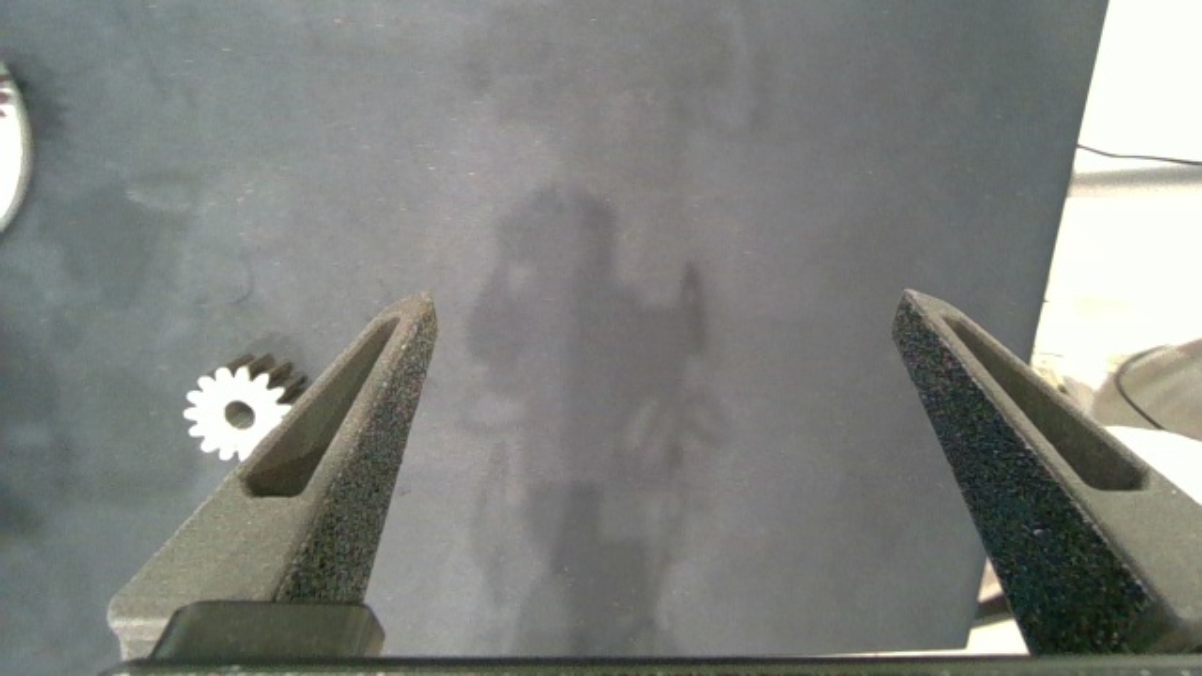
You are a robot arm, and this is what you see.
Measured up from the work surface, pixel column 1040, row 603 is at 26.6 cm.
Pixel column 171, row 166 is 0.0 cm above the work surface.
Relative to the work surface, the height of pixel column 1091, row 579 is 27.4 cm.
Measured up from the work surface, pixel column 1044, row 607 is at 26.7 cm.
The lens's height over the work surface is 33.3 cm.
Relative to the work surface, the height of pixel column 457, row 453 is 0.0 cm.
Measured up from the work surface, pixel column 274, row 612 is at 27.6 cm.
